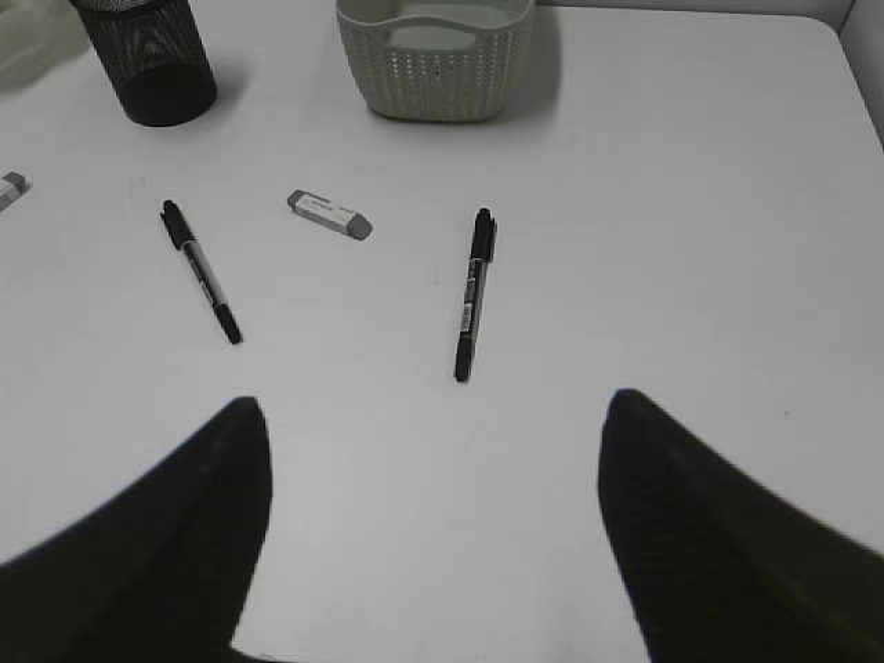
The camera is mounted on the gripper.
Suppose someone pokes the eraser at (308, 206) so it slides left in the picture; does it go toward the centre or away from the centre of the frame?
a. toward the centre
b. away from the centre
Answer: b. away from the centre
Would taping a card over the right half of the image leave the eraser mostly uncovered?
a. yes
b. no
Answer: a. yes
